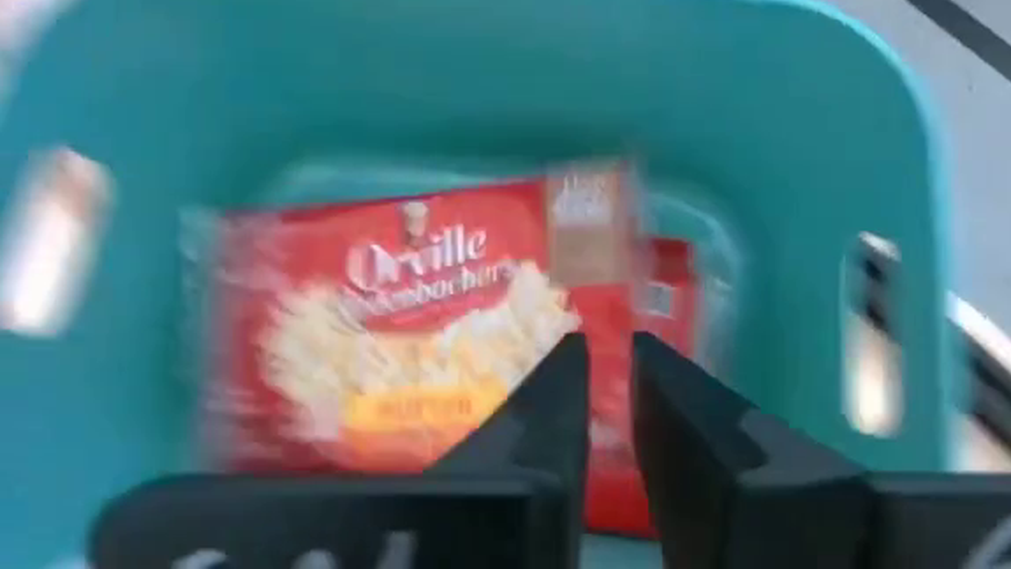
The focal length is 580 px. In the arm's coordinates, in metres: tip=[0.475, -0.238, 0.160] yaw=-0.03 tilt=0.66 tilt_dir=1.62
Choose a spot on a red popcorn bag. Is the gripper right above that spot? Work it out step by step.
Red popcorn bag: pixel (414, 332)
Spot straight below the gripper: (604, 389)
Gap right in the image ≈ -0.069 m
Gap up in the image ≈ 0.021 m
Image right, in the arm's axes = (cos(yaw), sin(yaw)) = (cos(-0.03), sin(-0.03)) = (1.000, -0.030)
Image up, in the arm's axes = (-sin(yaw), cos(yaw)) = (0.030, 1.000)
Move = gap right * image right + gap up * image up = -0.069 * (1.000, -0.030) + 0.021 * (0.030, 1.000) = (-0.068, 0.023) m
Target = tip + move = (0.475, -0.238) + (-0.068, 0.023) = (0.407, -0.215) m
Length of the move = sqrt((-0.068)^2 + 0.023^2) = 0.072 m
Lined up (within 0.02 m)? 0.072 >= 0.02, so no
